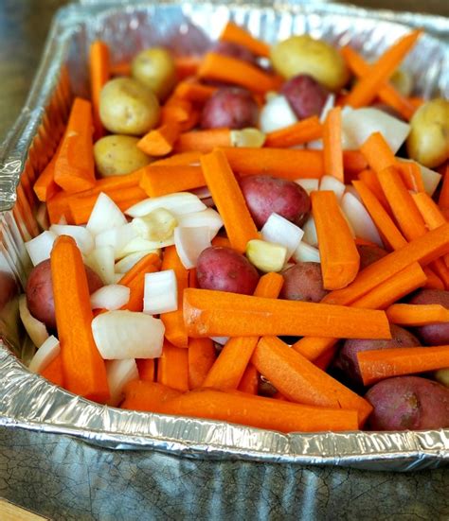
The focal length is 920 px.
Input: From this photo, how wide is the red skinned potato at [45, 292] in centimeters? Just the number.
Output: 3.8
Input: When you look at this photo, can you tell me which of the two, the red skinned potato at [45, 292] or the baby potato at [310, 60], is positioned farther away from the camera that took it?
Output: baby potato
Input: From the image, estimate how long the white onion piece at [169, 204] really is. I need it in centimeters. Just the number.
Output: 4.2
Input: How long is the baby potato at [310, 60] in reality in centimeters? Just the number.
Output: 5.8
Input: Along the viewing direction, how far away is the white onion piece at [169, 204] in centimeters? Just the number.
Output: 51.2
